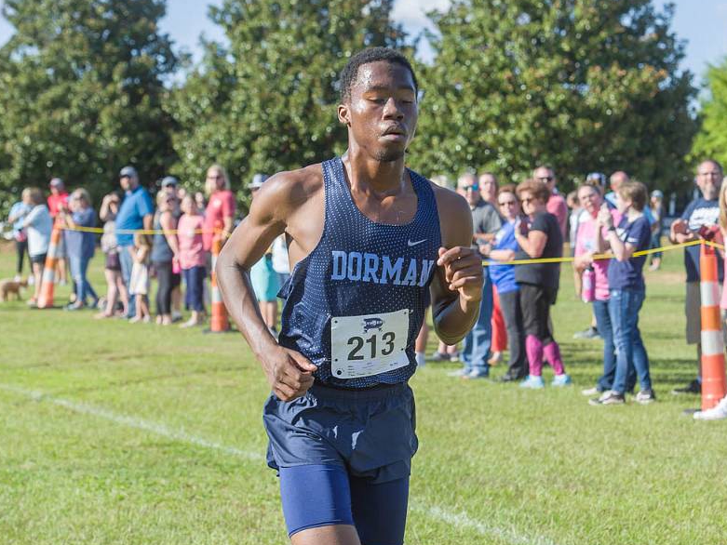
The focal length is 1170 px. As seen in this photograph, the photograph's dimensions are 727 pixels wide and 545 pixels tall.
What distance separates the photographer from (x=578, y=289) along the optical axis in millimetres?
15978

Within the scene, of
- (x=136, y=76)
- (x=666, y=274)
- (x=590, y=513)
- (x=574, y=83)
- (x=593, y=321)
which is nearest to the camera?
(x=590, y=513)

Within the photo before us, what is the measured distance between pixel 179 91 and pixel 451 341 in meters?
42.6

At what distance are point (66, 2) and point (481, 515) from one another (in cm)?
4344

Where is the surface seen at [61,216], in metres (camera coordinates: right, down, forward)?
(-5.39, -1.01, 21.03)

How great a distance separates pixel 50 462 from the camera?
790cm

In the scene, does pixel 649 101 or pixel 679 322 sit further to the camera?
pixel 649 101

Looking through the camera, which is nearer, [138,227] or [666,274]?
[138,227]

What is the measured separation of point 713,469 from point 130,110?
4048cm

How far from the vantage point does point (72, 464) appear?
7843 mm

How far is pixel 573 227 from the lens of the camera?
19.0 metres

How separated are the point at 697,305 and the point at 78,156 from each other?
38000 millimetres

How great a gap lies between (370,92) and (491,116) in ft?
112

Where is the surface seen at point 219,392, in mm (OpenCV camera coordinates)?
(-1343, 1122, 10954)

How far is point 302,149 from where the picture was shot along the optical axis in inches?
1728

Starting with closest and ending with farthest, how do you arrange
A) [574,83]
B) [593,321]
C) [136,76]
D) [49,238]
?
1. [593,321]
2. [49,238]
3. [574,83]
4. [136,76]

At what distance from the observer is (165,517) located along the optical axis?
651cm

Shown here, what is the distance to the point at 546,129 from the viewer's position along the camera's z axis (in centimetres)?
3698

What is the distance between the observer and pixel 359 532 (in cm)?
388

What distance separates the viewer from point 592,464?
7.87m

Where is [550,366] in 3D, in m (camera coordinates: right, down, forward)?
(2.10, 1.06, 13.15)

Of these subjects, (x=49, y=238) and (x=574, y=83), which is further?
(x=574, y=83)

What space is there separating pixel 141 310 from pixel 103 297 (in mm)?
5310
